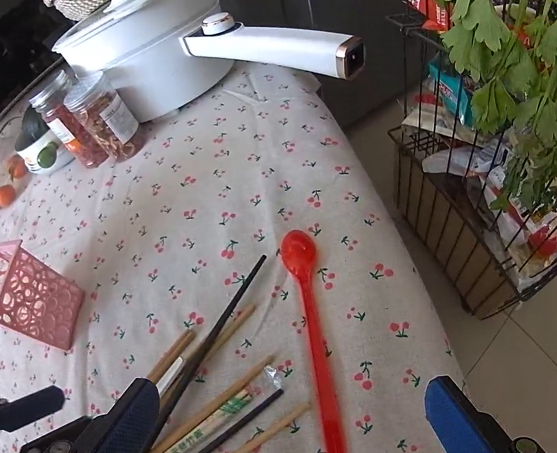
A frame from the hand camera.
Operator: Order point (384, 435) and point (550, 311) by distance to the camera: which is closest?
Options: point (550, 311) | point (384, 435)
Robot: point (384, 435)
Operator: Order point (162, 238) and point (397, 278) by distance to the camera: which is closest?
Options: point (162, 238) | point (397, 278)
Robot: point (397, 278)
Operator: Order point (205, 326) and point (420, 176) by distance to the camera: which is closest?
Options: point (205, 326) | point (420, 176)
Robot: point (205, 326)
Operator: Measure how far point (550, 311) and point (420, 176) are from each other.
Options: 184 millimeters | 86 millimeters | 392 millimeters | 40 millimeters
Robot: 392 millimeters
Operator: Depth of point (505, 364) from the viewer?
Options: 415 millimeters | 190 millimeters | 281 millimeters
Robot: 415 millimeters
